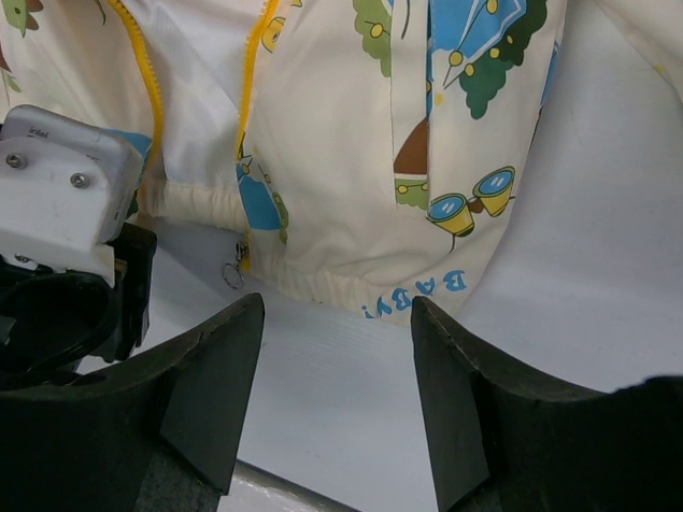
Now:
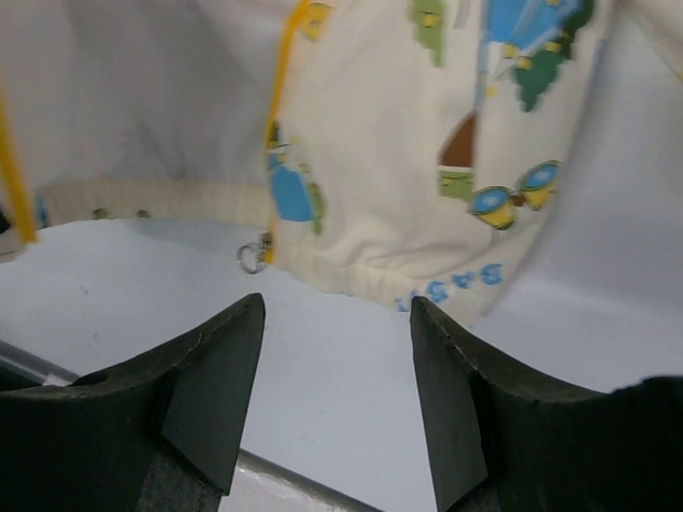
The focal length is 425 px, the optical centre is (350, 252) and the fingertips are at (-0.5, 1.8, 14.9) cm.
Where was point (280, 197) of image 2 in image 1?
[249, 206]
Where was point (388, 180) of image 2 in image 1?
[348, 190]
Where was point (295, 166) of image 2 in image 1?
[259, 176]
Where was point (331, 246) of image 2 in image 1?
[298, 255]
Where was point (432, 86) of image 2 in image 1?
[383, 95]
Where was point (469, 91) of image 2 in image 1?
[419, 100]
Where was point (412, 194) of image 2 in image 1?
[370, 202]
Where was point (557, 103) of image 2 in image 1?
[509, 109]
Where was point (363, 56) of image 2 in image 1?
[315, 68]
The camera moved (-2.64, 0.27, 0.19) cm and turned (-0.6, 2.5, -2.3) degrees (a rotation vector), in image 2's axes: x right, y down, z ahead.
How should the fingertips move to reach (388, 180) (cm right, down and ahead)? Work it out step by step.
Match in image 1: (348, 190)
Lens distortion: small
Without the rotation = (348, 190) rotated by (0.6, -2.5, 2.3) degrees = (332, 185)
Disparity in x = 332 - 388 = -56 px
Pixels from centre = 332 - 350 = -18 px
Depth = (focal length × move right - pixels from centre × move ahead) / disparity = (425 × (-2.64) - (-18) × 0.19) / (-56) = (-1122 - (-3.42)) / (-56) = -1118.58 / (-56) = 20.0 cm
Right of the camera = (x - centre x) × depth / focal length = (388 - 350) × 20.0 / 425 = 1.8 cm
Down from the camera = (y - centre y) × depth / focal length = (180 - 252) × 20.0 / 425 = -3.4 cm
Offset = (right, down, depth) - fingertips = (1.8, -3.4, 20.0) - (-0.5, 1.8, 14.9) = (2.3, -5.2, 5.1) cm
If I closed now, would that point be between the fingertips? no
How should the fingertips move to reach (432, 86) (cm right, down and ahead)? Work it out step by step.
Match in image 1: (383, 95)
Lens distortion: small
Without the rotation = (383, 95) rotated by (0.6, -2.5, 2.3) degrees = (371, 91)
Disparity in x = 371 - 432 = -61 px
Pixels from centre = 371 - 350 = 21 px
Depth = (focal length × move right - pixels from centre × move ahead) / disparity = (425 × (-2.64) - 21 × 0.19) / (-61) = (-1122 - 3.99) / (-61) = -1125.99 / (-61) = 18.5 cm
Right of the camera = (x - centre x) × depth / focal length = (432 - 350) × 18.5 / 425 = 3.6 cm
Down from the camera = (y - centre y) × depth / focal length = (86 - 252) × 18.5 / 425 = -7.2 cm
Offset = (right, down, depth) - fingertips = (3.6, -7.2, 18.5) - (-0.5, 1.8, 14.9) = (4.1, -9.0, 3.6) cm
If I closed now, would that point be between the fingertips? no
